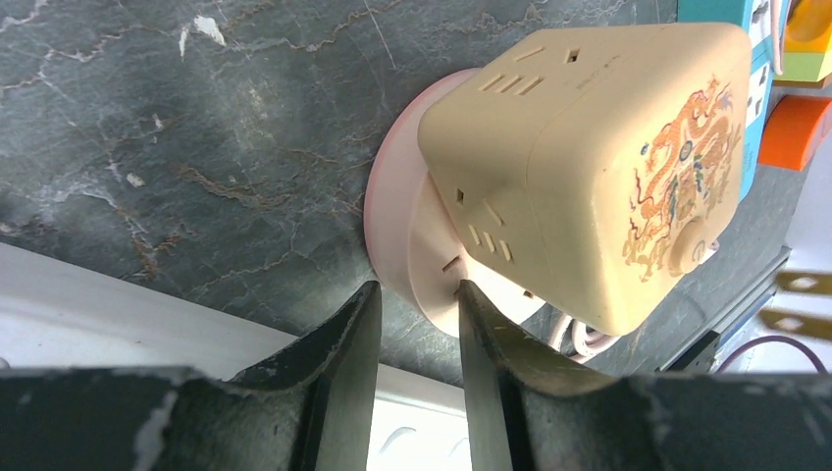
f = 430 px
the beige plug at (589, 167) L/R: right
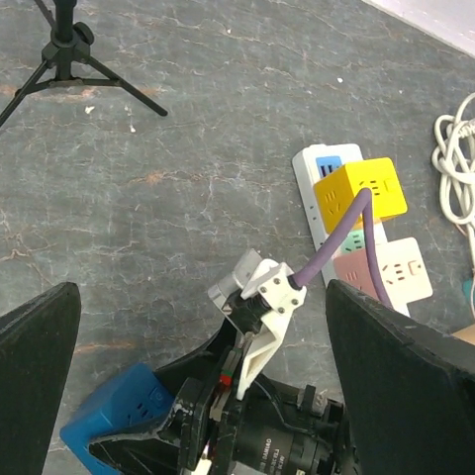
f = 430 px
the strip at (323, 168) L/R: right
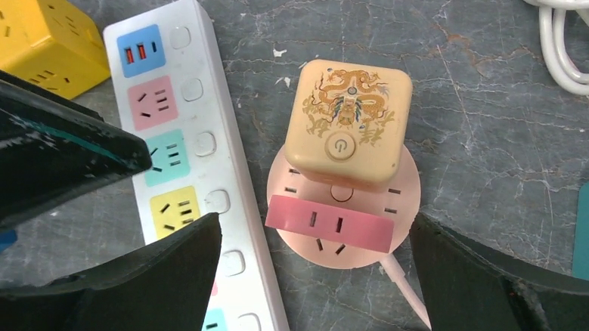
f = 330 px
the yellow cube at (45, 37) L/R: left
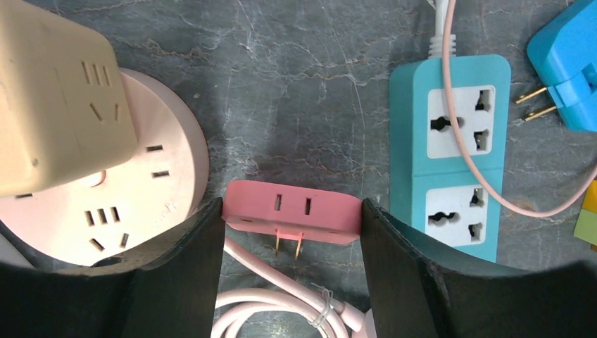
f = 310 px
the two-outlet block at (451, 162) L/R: right
